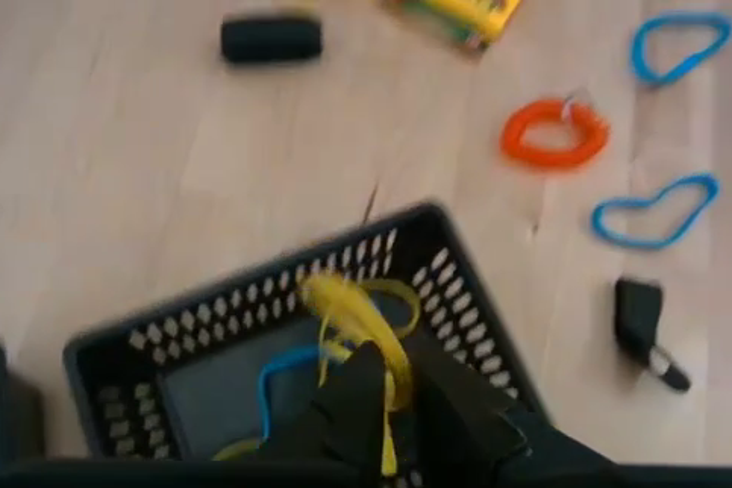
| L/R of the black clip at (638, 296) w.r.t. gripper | right |
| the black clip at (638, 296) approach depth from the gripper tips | 0.129 meters |
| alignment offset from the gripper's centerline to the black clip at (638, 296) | right 0.134 meters / down 0.036 meters |
